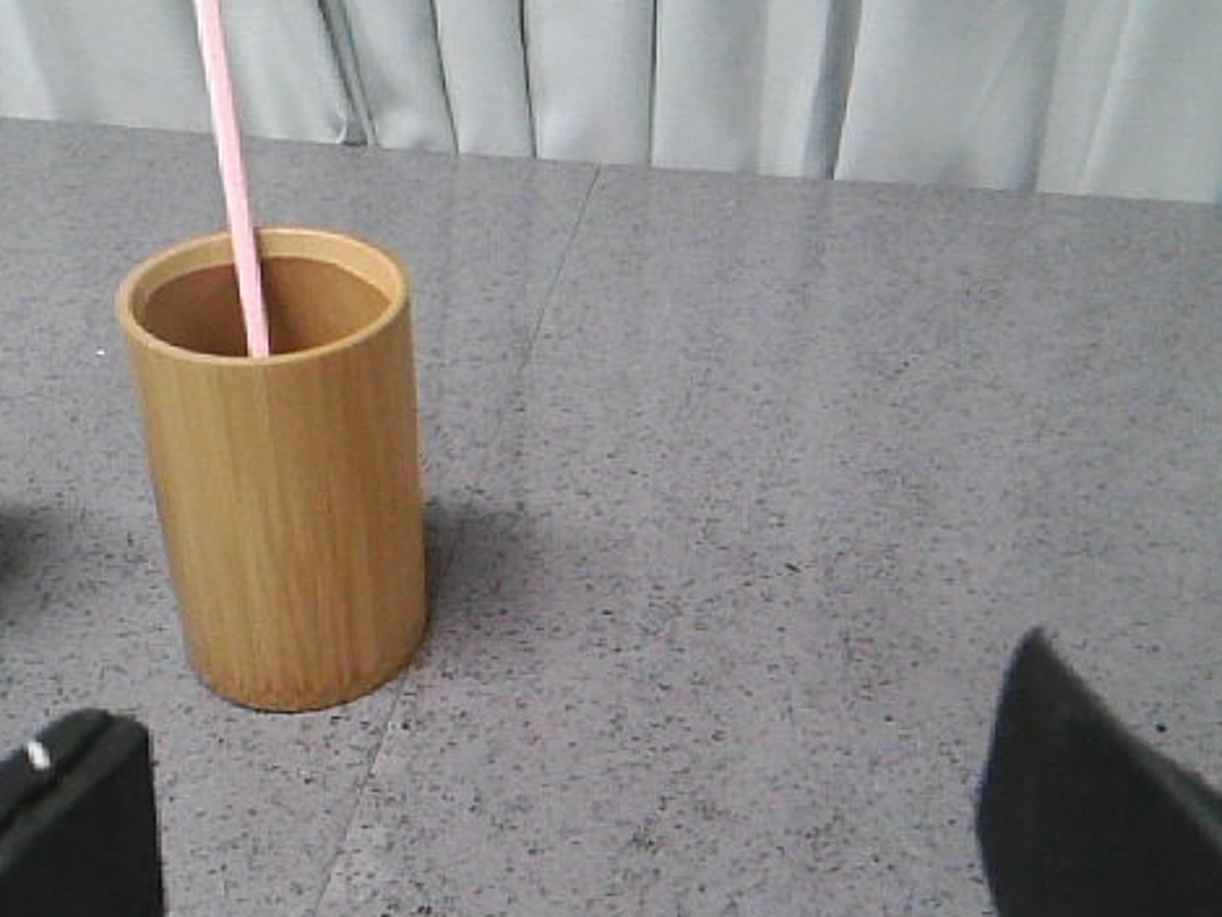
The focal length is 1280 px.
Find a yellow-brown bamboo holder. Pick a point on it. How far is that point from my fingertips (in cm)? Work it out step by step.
Where the fingertips would meet: pixel (569, 793), depth: about 11.7 cm
Yellow-brown bamboo holder: pixel (280, 472), depth: about 35.1 cm
Forward = object depth - fingertip depth = 35.1 - 11.7 = 23.4 cm
Right of the fingertips: about -7.3 cm
Down from the fingertips: about -2.3 cm
Total distance = sqrt(forward^2 + right^2 + down^2) = sqrt(23.4^2 + (-7.3)^2 + (-2.3)^2) = 24.6 cm
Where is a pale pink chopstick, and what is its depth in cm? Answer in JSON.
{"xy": [225, 131], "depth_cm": 37.1}
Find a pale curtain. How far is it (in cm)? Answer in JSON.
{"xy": [754, 3], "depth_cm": 72.1}
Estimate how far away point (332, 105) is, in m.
0.785
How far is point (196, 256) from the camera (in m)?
0.389
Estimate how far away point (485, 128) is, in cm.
77.8
